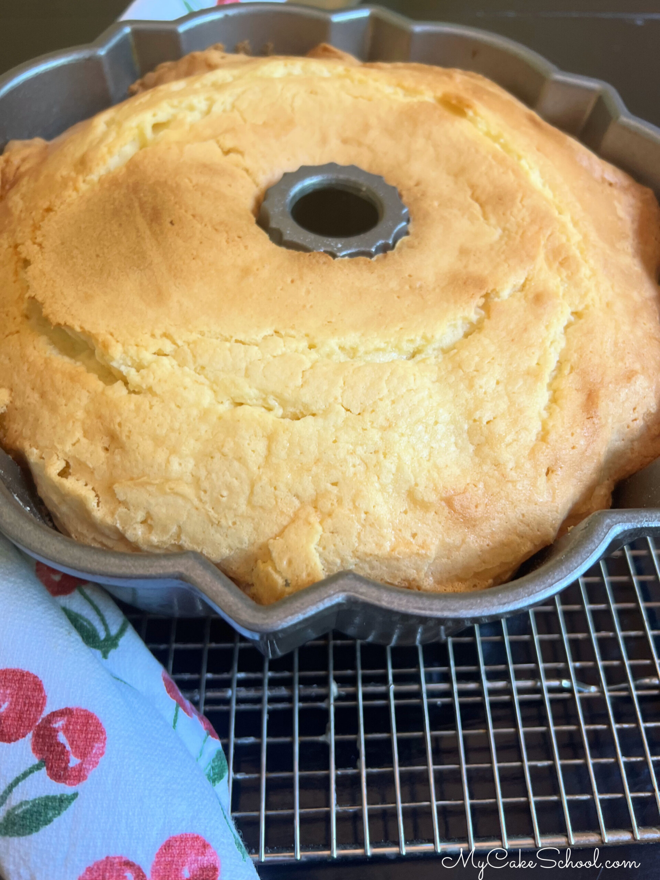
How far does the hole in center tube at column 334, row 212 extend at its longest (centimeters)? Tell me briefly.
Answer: close to 3.2cm
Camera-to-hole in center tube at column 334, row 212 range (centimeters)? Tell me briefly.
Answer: Somewhere near 34.3cm.
